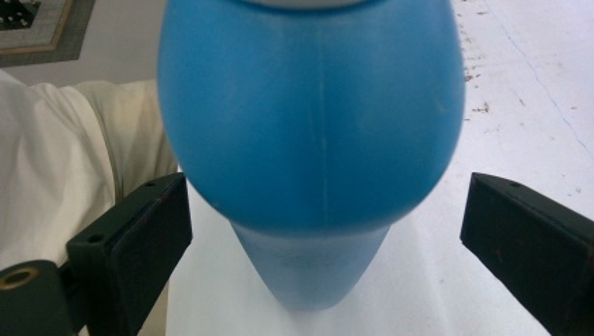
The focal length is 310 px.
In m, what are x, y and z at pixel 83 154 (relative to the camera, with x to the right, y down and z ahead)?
(-0.236, -0.014, 0.336)

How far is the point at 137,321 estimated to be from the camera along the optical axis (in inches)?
2.63

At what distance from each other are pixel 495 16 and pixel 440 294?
279 millimetres

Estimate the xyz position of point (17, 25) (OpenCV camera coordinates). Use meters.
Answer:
(-1.251, -0.637, 1.365)

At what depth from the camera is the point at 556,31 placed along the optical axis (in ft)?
0.943

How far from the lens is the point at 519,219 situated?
2.95 inches

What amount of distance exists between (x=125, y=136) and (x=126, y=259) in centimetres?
39.2

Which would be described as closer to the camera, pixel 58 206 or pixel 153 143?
pixel 58 206

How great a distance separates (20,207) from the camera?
27.2 centimetres

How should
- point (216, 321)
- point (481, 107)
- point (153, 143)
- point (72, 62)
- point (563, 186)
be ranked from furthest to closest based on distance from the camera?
point (72, 62) → point (153, 143) → point (481, 107) → point (563, 186) → point (216, 321)

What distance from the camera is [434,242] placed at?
0.196 metres

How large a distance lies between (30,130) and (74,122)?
2.23 inches

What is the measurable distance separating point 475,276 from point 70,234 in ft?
1.140

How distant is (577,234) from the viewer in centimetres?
6.2

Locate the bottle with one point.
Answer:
[314,126]

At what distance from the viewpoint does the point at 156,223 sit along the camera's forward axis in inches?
2.93

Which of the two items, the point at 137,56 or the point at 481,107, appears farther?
the point at 137,56

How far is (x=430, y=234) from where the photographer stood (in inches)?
7.83
